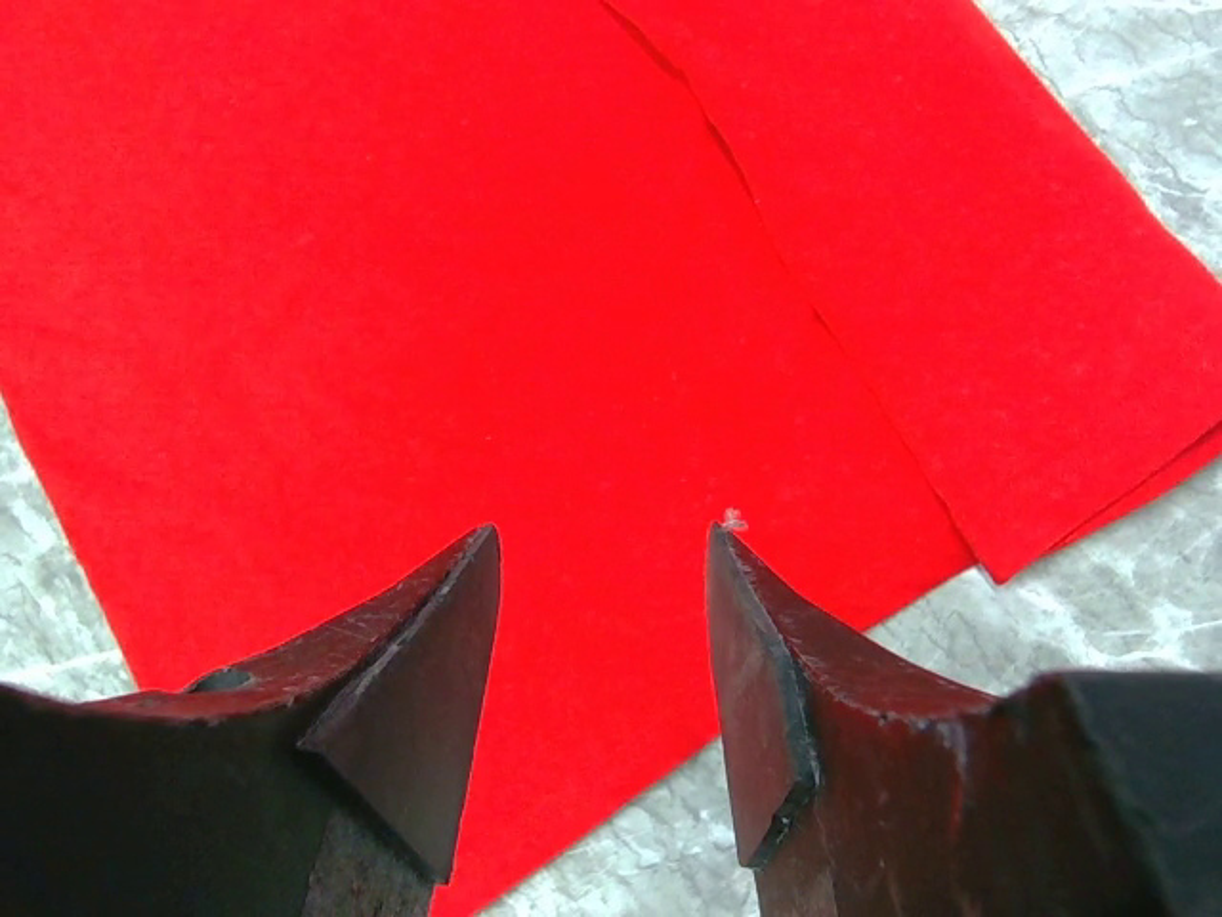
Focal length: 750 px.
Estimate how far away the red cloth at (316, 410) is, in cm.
28.1
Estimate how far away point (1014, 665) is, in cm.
23.1
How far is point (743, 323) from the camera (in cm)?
25.1
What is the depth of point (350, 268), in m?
0.28
